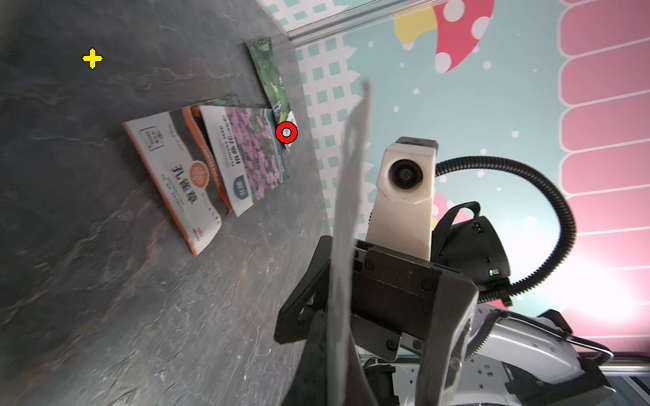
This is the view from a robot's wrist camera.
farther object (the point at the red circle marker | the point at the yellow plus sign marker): the point at the red circle marker
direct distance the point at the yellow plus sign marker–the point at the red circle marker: 317mm
